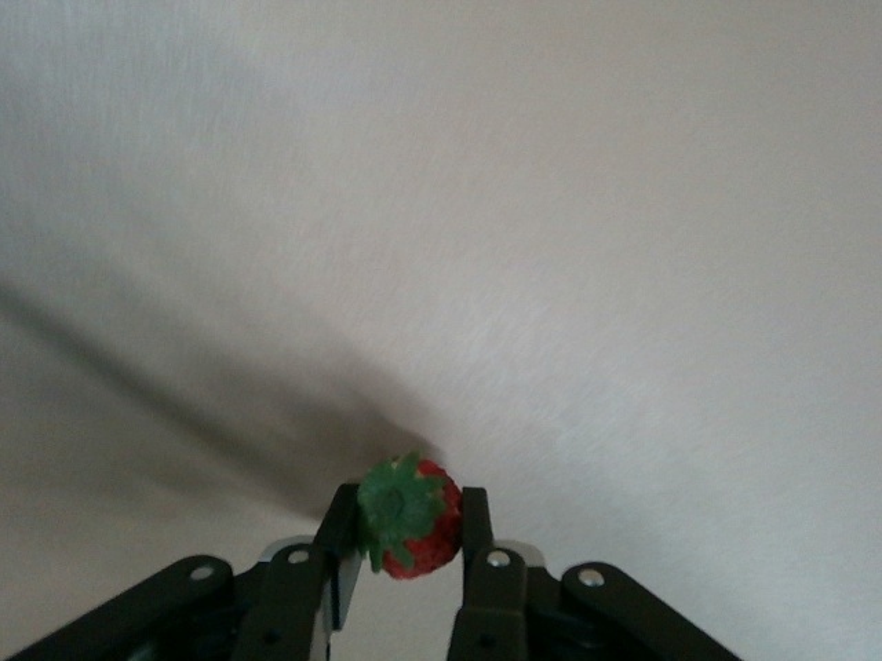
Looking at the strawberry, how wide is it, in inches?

1.0in.

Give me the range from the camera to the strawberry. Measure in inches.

5.4in.

